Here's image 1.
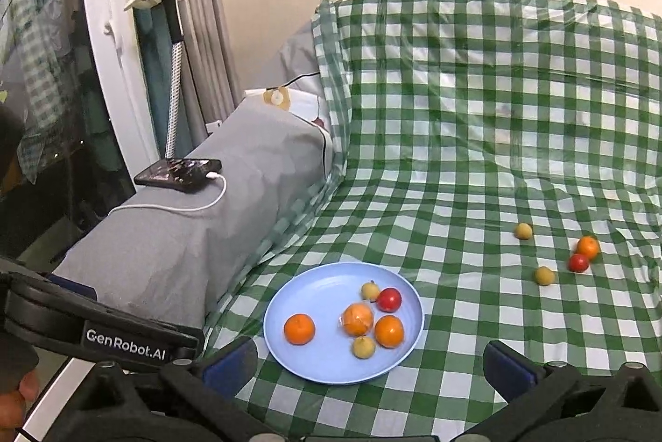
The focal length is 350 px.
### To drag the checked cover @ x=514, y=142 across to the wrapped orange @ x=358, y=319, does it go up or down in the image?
down

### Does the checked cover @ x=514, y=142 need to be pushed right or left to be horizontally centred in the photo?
left

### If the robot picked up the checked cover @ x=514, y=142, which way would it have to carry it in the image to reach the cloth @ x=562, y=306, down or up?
down

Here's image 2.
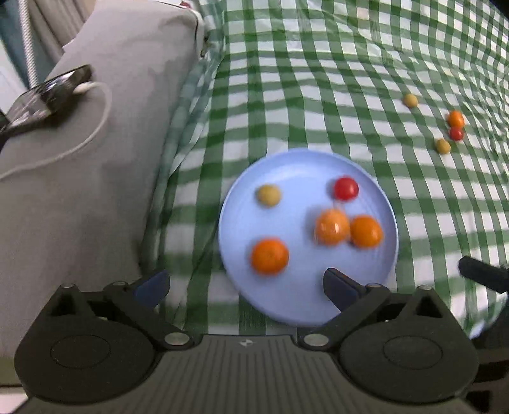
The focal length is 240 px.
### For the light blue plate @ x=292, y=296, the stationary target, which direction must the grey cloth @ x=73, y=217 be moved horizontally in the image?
right

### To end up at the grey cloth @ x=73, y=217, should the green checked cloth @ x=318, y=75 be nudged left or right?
left

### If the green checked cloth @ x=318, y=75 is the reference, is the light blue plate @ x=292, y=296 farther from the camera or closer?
closer

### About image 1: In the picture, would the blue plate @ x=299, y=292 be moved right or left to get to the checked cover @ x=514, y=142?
right

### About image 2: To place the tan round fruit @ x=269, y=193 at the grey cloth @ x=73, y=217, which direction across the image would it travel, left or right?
left

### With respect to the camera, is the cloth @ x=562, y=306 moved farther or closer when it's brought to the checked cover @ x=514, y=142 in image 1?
farther

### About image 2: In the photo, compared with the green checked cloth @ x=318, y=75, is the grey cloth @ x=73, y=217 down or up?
down

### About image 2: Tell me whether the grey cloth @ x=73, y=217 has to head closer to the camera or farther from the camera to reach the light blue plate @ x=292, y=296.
farther

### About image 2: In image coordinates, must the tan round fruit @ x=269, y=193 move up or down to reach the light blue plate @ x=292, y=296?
down

